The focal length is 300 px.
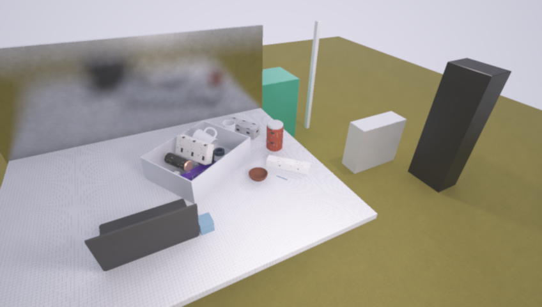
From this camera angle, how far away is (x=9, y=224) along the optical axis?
1116 millimetres

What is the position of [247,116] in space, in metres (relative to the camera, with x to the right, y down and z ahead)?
(-0.146, -0.230, 1.867)

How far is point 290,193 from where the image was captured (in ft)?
4.25

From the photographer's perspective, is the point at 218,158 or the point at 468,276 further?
the point at 468,276

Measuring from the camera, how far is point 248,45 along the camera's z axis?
170.4 centimetres

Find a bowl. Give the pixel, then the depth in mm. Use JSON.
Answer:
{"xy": [257, 174], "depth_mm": 1390}

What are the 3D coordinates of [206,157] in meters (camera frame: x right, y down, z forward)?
(-0.285, 0.015, 1.309)

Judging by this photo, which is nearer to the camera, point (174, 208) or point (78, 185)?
point (174, 208)

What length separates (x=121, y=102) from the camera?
5.049 feet

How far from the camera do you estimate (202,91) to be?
1.72 meters

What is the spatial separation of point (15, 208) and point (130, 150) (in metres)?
0.51

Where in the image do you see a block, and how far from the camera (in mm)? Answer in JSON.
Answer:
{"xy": [206, 223], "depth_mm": 1077}

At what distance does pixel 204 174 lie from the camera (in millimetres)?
1213

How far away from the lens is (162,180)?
1.27 meters

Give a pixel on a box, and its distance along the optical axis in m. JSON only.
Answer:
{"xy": [194, 149], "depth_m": 1.338}

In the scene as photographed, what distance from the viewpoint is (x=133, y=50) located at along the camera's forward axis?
4.731 ft

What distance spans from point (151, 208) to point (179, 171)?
9.91 inches

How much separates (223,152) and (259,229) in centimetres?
51.6

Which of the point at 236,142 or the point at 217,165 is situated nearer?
the point at 217,165

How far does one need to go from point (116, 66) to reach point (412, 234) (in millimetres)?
2110
